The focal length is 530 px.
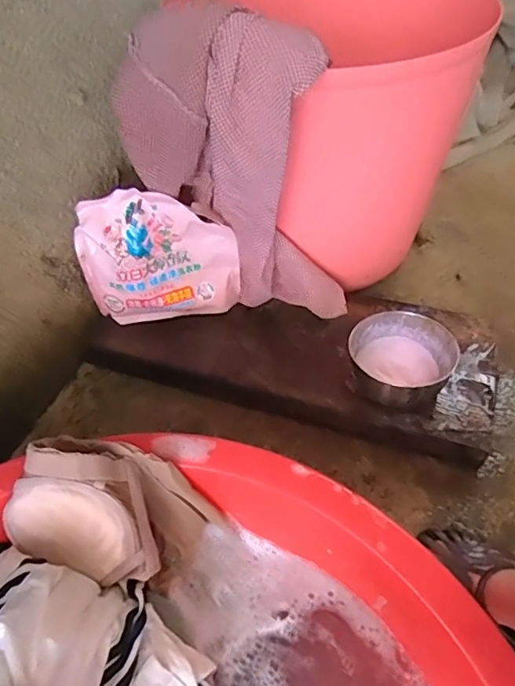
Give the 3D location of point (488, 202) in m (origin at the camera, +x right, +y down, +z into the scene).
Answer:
(0.477, -0.291, 1.091)

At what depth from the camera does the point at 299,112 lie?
0.610 m

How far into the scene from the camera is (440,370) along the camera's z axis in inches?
28.25

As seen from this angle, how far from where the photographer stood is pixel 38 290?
698mm

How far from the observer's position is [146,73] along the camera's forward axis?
22.87 inches

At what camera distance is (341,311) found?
80.8 cm

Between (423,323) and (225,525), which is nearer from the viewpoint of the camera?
(225,525)

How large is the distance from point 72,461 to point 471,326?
1.956ft

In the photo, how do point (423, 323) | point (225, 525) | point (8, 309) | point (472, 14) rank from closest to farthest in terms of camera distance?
point (225, 525) → point (8, 309) → point (423, 323) → point (472, 14)

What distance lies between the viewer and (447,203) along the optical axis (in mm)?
1058

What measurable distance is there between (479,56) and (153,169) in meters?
0.417

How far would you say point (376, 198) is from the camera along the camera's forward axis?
801 mm

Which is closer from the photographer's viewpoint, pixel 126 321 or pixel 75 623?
pixel 75 623

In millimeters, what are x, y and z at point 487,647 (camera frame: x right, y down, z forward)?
(185, 245, 426)

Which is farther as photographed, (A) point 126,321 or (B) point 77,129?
(A) point 126,321

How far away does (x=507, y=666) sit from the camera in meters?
0.416

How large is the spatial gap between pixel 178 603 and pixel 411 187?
2.101 ft

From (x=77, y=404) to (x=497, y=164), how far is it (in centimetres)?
100.2

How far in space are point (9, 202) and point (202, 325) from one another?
307 millimetres

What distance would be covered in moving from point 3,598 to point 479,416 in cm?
57.8

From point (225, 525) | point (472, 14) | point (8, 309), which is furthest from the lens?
point (472, 14)

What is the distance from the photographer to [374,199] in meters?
0.803

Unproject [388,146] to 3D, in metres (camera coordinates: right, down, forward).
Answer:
(0.180, -0.270, 0.726)
